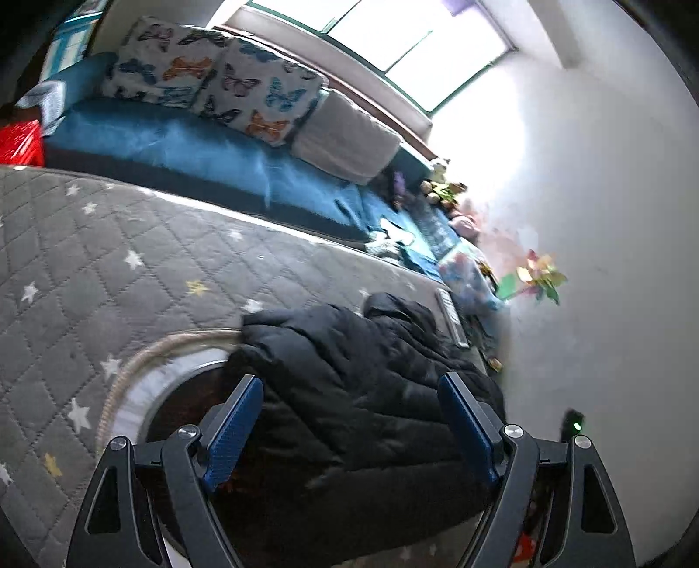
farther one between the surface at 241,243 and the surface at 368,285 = surface at 368,285
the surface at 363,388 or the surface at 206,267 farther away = surface at 206,267
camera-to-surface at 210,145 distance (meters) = 0.951
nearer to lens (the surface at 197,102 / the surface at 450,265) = surface at 197,102
